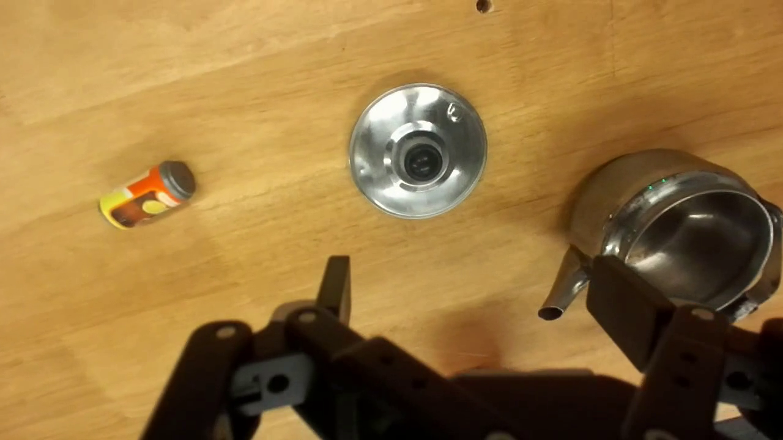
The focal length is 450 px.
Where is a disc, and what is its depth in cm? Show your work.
Position in the image: (417, 153)
Edges: (349, 150), (486, 150)
Span in pixels = 486 - 349 = 137 px
Physical span ≈ 9.4 cm
Distance from the camera = focal length * physical span / span in pixels = 450 * 9.4 / 137 = 30.9 cm
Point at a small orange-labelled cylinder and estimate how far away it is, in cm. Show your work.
Position in the image: (159, 190)
Edges: (137, 177), (158, 213)
Span in pixels = sqrt((158 - 137)^2 + (213 - 177)^2) = 42 px
Physical span ≈ 2.6 cm
Distance from the camera = focal length * physical span / span in pixels = 450 * 2.6 / 42 = 27.9 cm
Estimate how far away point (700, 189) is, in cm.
27.0
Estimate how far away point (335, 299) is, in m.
0.125
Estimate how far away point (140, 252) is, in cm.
33.2
